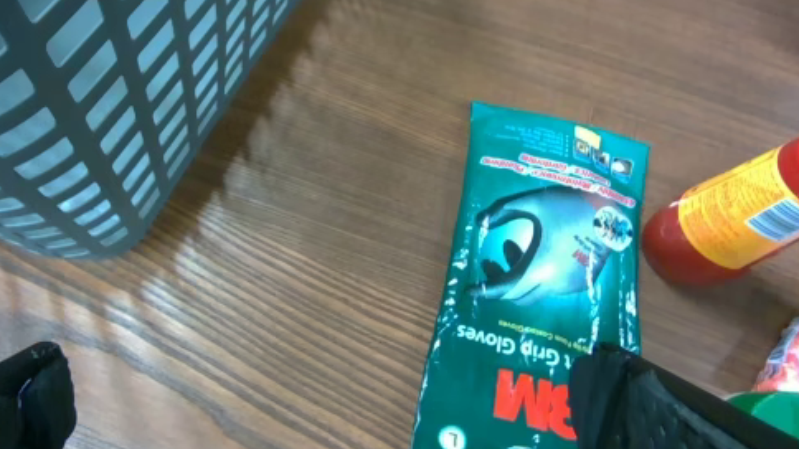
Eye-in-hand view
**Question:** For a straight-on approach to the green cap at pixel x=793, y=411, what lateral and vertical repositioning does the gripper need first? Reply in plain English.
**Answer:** 23.4 centimetres to the right and 14.9 centimetres down, then it's aligned.

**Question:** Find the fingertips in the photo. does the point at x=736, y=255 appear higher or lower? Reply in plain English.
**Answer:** The point at x=736, y=255 is higher in the photo.

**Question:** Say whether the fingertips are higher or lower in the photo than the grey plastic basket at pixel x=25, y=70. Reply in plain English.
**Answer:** In the photo, the fingertips appear lower than the grey plastic basket at pixel x=25, y=70.

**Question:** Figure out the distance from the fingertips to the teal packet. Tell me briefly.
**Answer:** It measures 29.8 centimetres.

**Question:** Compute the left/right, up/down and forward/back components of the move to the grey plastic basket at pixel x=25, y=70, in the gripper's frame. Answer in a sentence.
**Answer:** You'd move 9.5 centimetres to the left, 3.0 centimetres up and 9.4 centimetres forward.

